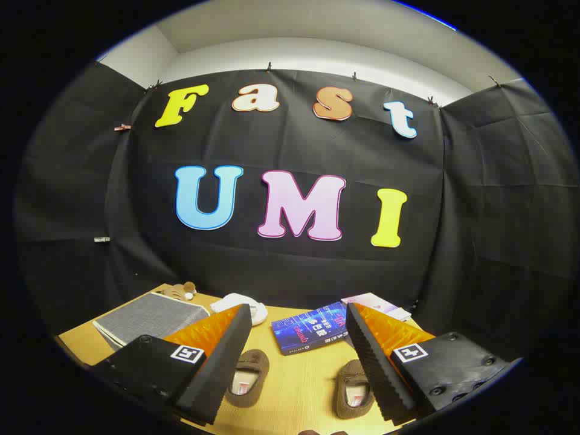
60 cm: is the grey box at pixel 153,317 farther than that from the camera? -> no
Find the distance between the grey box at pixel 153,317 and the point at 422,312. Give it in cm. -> Somewhere around 120.5 cm.
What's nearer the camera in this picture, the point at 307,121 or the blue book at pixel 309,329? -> It looks like the blue book at pixel 309,329 is nearer.
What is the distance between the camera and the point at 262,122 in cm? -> Somewhere near 83.9 cm.
